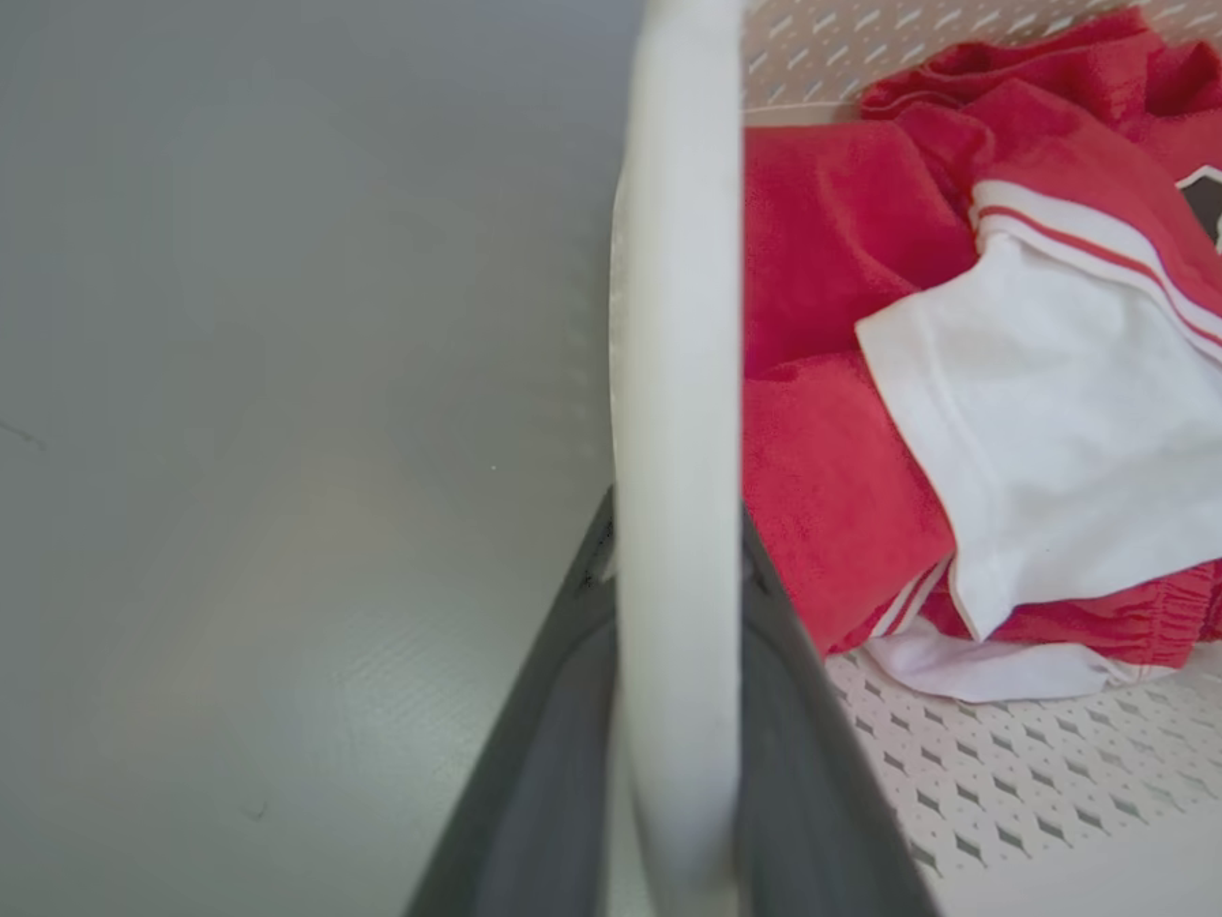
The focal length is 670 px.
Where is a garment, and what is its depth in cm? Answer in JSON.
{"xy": [980, 480], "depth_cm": 15.1}
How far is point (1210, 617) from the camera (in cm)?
18.9
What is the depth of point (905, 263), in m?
0.153
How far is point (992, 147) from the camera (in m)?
0.156
